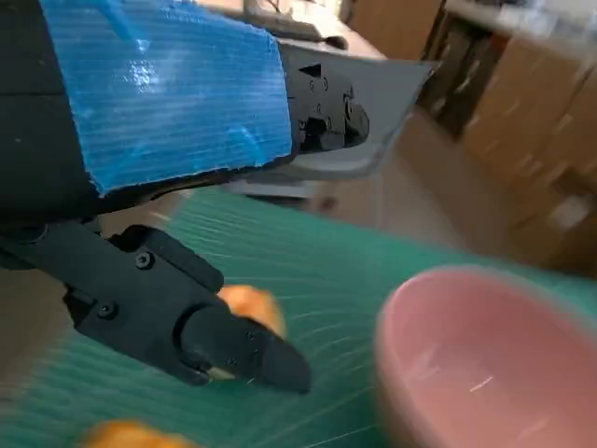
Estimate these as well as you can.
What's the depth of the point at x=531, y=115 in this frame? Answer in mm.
2013 mm
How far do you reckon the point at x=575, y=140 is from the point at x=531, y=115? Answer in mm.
328 mm
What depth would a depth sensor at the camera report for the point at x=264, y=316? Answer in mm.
307 mm
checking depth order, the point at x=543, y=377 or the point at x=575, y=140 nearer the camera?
The point at x=543, y=377
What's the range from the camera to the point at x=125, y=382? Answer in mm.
280 mm
